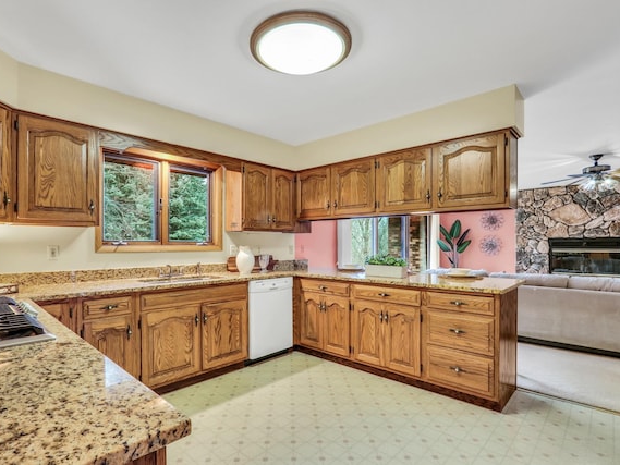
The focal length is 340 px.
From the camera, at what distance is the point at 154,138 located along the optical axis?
296cm

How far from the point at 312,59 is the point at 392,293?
189 centimetres

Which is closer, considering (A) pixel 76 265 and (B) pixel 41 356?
(B) pixel 41 356

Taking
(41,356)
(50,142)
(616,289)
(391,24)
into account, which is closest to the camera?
(41,356)

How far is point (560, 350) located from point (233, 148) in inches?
158

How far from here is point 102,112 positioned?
264 cm

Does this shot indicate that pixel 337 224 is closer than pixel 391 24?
No

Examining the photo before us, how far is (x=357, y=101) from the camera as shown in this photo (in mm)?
2983

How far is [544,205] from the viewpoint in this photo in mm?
7607

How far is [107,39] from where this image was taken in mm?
2016

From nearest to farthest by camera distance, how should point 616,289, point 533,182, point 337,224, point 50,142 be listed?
1. point 50,142
2. point 616,289
3. point 337,224
4. point 533,182

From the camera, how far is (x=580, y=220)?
7.25m

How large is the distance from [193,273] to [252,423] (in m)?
1.60

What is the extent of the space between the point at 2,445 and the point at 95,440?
138 millimetres

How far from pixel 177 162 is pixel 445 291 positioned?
271 cm

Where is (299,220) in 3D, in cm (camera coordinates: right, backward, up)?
(-14, -413, 14)

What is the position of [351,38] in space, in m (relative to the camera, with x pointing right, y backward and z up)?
(0.24, -2.05, 1.15)

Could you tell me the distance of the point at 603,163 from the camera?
17.9 feet

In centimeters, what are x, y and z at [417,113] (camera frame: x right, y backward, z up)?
(99, -320, 110)

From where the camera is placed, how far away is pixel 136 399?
2.37ft

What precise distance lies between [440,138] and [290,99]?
53.4 inches

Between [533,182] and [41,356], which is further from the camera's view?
[533,182]

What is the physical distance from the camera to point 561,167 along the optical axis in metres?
5.67
